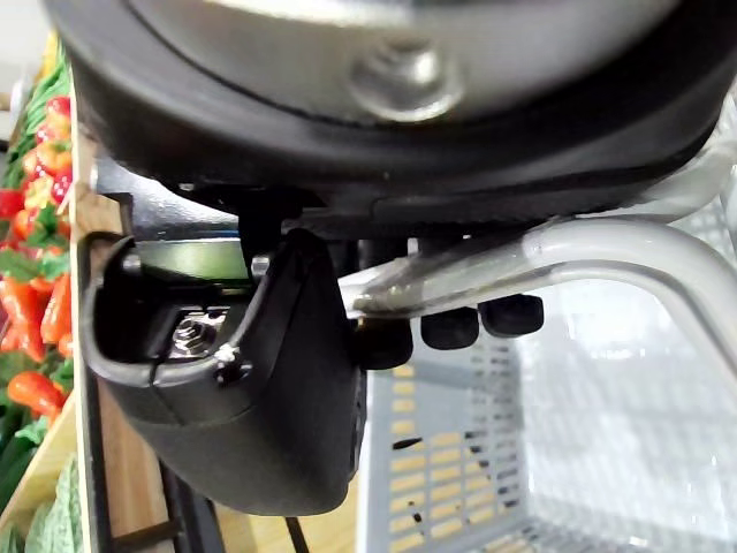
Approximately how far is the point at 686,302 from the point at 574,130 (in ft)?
0.132

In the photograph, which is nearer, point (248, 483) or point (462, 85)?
point (462, 85)

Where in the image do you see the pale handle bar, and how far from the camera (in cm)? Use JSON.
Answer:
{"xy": [623, 248], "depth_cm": 6.1}

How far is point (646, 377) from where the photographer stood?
254 mm

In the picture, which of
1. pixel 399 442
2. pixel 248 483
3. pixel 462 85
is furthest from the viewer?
pixel 399 442

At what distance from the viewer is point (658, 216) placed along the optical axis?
69 millimetres

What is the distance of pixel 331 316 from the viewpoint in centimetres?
7.6

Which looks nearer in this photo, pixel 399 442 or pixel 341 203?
pixel 341 203

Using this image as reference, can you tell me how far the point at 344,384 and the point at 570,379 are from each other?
0.880 feet

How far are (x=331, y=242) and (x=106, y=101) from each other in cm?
6.2

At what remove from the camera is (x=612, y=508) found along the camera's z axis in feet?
0.850

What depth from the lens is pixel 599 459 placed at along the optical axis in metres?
0.270

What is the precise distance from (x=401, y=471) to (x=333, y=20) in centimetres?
26.9

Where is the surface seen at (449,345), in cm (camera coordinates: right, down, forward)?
(2.7, 2.3, 12.5)

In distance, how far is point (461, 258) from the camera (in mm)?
82

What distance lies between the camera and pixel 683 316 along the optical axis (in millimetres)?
64

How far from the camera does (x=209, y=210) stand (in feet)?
0.186

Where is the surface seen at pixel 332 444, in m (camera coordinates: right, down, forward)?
(-0.010, 0.037, 0.078)
